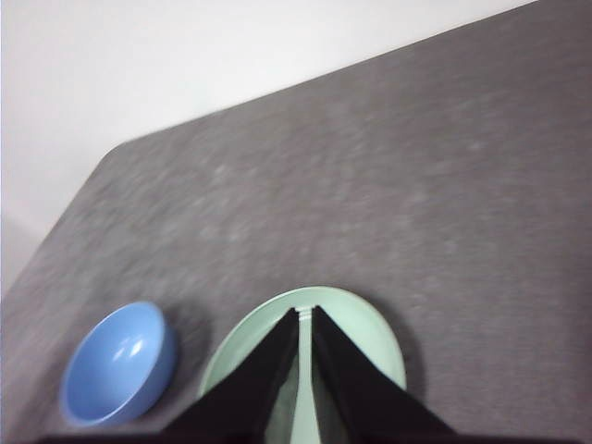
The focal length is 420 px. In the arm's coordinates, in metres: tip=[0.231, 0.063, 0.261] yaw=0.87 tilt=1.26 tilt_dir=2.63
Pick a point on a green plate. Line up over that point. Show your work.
Green plate: at (354, 314)
Where the gripper would land: below the image
Gap right in the image ≈ -0.067 m
Gap up in the image ≈ 0.155 m
Image right, in the arm's axes = (cos(yaw), sin(yaw)) = (cos(0.87), sin(0.87)) = (0.645, 0.764)
Image up, in the arm's axes = (-sin(yaw), cos(yaw)) = (-0.764, 0.645)
Move = gap right · image right + gap up · image up = -0.067 · (0.645, 0.764) + 0.155 · (-0.764, 0.645) = (-0.162, 0.049) m
Goal = tip + move = (0.231, 0.063) + (-0.162, 0.049) = (0.069, 0.112) m
Length of the move = √((-0.162)² + 0.049²) = 0.169 m
Lined up to begin with (within 0.02 m)? 0.169 ≥ 0.02, so no
